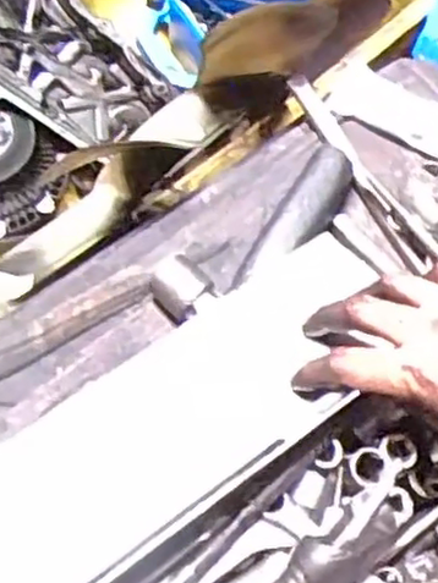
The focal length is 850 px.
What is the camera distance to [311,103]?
24.61 inches

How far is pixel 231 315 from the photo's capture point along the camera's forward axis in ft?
1.764

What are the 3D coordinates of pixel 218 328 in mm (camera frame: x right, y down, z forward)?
(0, 22, 536)

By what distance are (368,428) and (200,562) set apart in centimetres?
12.1

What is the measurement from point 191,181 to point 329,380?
0.325m

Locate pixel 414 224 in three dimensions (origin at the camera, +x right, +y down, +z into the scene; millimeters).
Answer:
(130, -45, 565)

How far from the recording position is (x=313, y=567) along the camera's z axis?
1.443 ft

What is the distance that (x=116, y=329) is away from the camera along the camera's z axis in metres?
0.566

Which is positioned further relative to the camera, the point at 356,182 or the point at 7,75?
the point at 7,75

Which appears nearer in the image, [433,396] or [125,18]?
[433,396]

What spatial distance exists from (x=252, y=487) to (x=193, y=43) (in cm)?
67.3

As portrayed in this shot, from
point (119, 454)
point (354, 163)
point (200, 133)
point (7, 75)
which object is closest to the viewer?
point (119, 454)

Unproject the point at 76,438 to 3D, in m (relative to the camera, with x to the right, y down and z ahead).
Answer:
(-0.084, 0.086, 0.518)

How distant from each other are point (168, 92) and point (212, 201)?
35.0 cm

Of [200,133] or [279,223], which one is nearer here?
[279,223]

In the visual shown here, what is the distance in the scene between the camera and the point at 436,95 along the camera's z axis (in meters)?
0.637

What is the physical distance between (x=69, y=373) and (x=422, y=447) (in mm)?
222

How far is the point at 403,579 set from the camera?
48.5 cm

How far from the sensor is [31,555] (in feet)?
1.642

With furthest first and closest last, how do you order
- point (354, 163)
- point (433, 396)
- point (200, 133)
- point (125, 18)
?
point (125, 18) > point (200, 133) > point (354, 163) > point (433, 396)

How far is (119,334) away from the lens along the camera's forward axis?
565 mm

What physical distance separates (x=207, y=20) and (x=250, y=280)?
0.568 meters

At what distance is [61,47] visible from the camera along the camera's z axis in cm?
86.8
